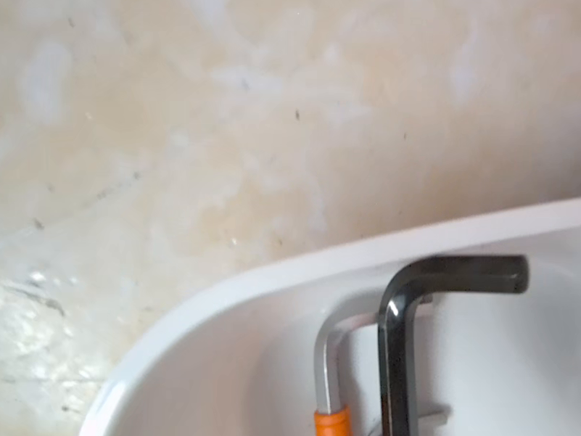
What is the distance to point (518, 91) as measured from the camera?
0.156m

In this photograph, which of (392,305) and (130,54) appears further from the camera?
(130,54)

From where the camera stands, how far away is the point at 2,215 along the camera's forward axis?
184 millimetres

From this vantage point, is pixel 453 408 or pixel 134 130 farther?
pixel 134 130

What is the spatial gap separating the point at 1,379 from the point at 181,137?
3.57 inches

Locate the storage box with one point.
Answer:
(253, 282)

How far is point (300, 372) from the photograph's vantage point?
0.163 meters

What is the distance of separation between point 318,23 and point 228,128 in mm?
44

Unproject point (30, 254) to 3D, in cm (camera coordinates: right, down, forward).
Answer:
(-7.8, 1.1, 18.2)

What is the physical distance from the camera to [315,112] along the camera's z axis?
0.551 feet

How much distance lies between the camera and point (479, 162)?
0.517ft

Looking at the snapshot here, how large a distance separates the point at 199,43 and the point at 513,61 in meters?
0.105

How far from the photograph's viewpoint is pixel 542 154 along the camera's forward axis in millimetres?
154

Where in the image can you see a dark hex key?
(405,400)

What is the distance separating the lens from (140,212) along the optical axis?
0.580 ft

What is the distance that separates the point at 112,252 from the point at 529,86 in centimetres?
14.8

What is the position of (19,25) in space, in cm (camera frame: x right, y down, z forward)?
(-8.2, -5.7, 18.5)

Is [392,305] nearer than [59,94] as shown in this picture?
Yes

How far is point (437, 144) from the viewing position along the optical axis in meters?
0.160
